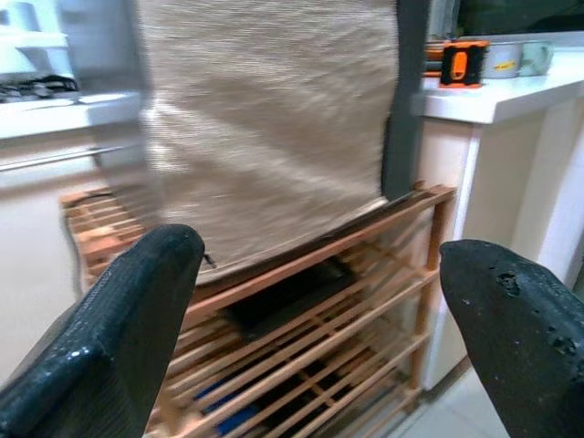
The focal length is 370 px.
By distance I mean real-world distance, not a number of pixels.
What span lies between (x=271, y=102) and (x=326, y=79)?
0.081 m

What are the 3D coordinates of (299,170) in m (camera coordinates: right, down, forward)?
(0.008, -0.056, 0.460)

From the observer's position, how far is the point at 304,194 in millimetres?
475

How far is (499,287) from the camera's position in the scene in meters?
0.074

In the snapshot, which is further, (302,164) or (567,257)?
(567,257)

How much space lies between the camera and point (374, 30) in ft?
1.517

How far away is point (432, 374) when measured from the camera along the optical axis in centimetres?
86.2

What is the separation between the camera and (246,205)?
42.9 centimetres

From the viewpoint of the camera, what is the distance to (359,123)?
0.497 metres

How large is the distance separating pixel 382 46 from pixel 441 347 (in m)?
0.668

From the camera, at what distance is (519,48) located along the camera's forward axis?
33.45 inches

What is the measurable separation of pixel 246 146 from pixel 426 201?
1.274ft

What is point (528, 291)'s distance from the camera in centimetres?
6.8

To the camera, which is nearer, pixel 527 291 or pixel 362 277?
pixel 527 291

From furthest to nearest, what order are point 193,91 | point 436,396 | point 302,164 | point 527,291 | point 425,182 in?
1. point 436,396
2. point 425,182
3. point 302,164
4. point 193,91
5. point 527,291

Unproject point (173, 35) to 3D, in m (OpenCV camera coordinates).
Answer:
(-0.110, -0.166, 0.338)

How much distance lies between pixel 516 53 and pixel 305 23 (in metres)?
0.698

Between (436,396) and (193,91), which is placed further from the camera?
(436,396)

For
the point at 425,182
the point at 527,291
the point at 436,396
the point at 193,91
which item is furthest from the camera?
the point at 436,396

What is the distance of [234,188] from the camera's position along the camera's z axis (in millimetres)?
413

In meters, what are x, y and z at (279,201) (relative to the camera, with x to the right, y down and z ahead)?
(-0.017, -0.017, 0.454)

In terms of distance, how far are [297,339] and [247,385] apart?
112mm

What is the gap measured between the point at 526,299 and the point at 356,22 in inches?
17.69
